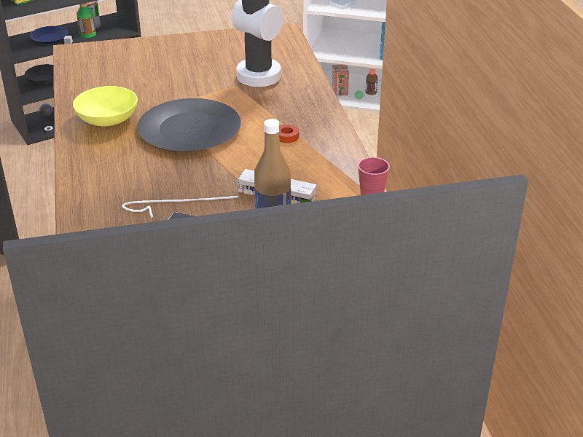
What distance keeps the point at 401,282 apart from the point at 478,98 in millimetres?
963

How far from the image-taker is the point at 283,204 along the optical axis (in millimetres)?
1871

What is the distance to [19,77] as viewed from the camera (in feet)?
12.417

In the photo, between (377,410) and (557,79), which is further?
(557,79)

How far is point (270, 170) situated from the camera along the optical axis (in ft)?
5.980

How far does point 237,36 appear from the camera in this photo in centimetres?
280.3

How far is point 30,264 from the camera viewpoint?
4.199ft

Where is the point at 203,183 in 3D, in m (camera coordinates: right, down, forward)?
(-0.210, -0.083, 2.150)

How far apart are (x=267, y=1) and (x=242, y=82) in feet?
0.810

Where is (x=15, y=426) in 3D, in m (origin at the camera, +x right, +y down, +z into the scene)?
(-0.775, 0.584, 2.529)

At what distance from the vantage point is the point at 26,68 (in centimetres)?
427.1

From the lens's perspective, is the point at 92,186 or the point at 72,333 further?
the point at 92,186

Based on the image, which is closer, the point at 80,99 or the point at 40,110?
the point at 80,99

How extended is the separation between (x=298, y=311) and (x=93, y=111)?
1190 mm

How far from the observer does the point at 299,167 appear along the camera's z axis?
7.237 ft

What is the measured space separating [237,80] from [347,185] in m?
0.603

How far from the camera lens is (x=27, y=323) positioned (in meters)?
1.341
